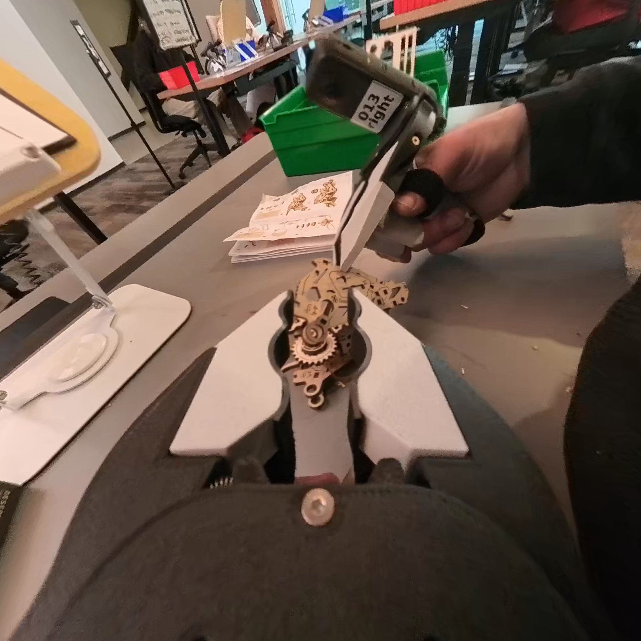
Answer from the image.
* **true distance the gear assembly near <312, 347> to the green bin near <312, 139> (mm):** 429
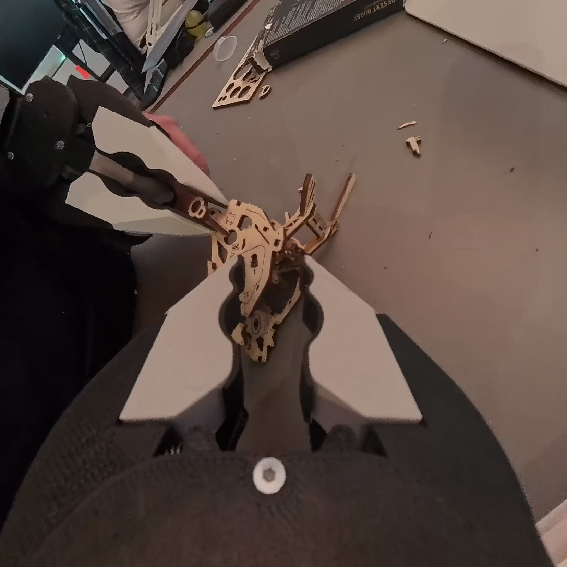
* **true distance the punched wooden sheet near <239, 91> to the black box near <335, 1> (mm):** 151
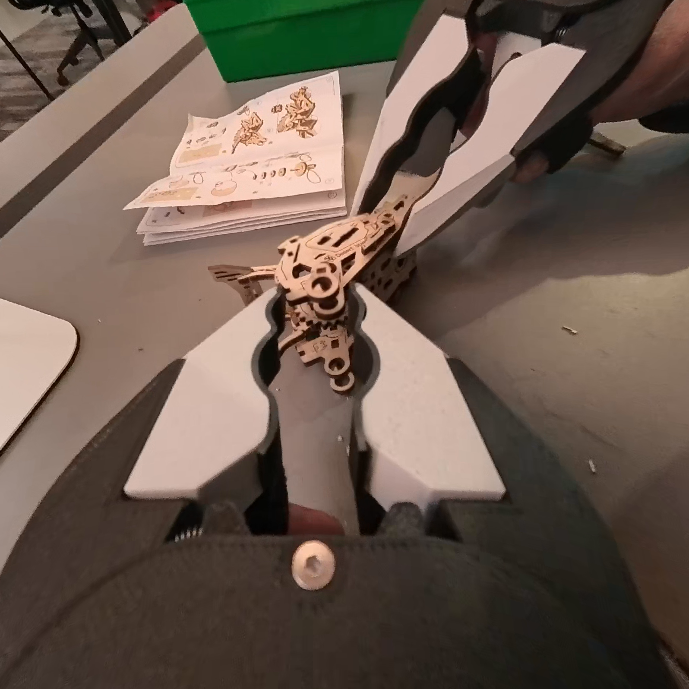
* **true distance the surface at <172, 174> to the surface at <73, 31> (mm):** 4584
